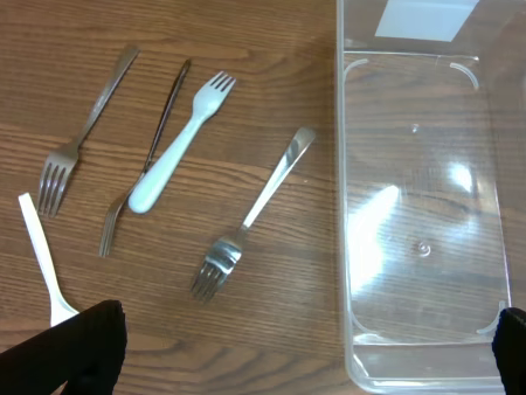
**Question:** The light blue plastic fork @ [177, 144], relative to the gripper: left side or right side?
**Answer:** Left

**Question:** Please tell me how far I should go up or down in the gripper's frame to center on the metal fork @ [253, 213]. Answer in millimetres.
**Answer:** Down: 104 millimetres

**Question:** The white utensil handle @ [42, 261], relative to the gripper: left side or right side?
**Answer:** Left

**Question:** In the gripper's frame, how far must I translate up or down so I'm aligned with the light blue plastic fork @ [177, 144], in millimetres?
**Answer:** Down: 50 millimetres

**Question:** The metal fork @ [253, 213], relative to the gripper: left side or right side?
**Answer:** Left

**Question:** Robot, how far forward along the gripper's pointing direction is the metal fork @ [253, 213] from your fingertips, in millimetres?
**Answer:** 232 millimetres

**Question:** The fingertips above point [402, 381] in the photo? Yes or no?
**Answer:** Yes

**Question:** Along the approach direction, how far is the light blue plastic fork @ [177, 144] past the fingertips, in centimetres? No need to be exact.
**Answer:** 27 centimetres

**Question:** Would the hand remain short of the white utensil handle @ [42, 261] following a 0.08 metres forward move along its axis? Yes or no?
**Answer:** Yes

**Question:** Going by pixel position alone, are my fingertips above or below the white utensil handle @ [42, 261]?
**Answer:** Below

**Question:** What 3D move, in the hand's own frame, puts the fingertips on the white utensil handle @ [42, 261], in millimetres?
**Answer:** Left: 231 millimetres, then down: 128 millimetres, then forward: 189 millimetres

